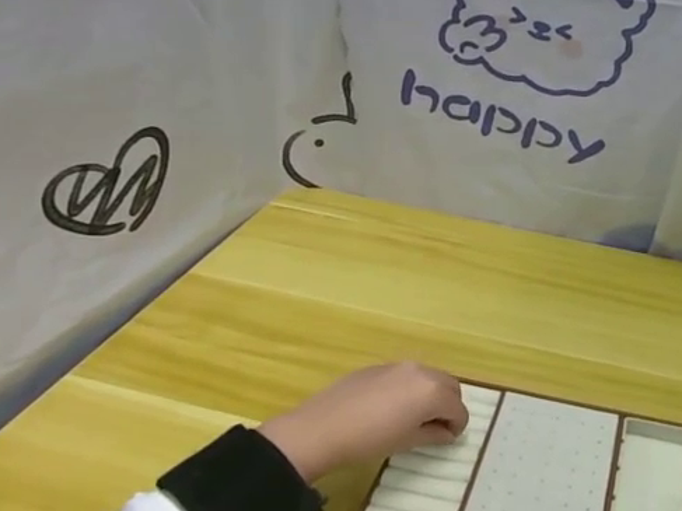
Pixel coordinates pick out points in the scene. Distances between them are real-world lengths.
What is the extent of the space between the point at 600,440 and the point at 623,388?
0.217 feet

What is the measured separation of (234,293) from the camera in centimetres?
69.5

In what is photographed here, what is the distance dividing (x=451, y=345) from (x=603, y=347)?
0.133 m

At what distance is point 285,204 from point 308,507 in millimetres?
462

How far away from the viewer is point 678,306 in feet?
2.068

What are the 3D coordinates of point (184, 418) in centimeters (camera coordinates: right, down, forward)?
(-10.4, 12.7, 56.8)

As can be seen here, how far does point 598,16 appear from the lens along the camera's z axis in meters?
0.554

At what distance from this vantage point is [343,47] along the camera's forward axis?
2.286 ft

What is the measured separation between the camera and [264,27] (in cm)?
68.7

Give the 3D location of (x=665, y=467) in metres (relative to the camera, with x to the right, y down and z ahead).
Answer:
(0.242, 0.184, 0.509)

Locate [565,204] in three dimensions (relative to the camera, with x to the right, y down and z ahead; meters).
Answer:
(0.225, -0.056, 0.699)

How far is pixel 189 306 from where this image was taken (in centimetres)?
68.8

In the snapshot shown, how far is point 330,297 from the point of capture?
676 mm

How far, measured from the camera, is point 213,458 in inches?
16.63

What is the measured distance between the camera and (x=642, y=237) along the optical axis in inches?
27.02
